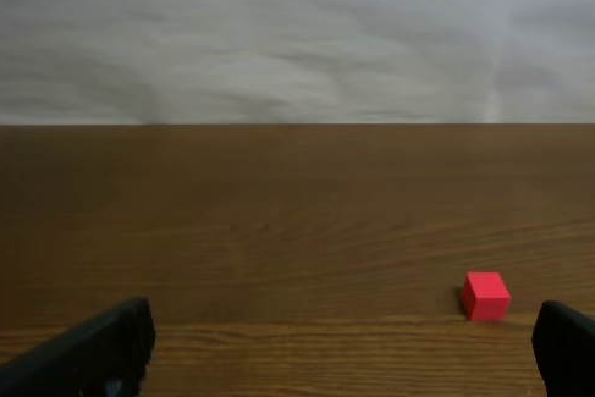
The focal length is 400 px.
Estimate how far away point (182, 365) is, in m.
0.276
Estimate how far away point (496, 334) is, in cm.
29.9
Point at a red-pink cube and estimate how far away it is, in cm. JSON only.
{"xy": [486, 295], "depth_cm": 30.1}
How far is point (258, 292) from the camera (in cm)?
33.5
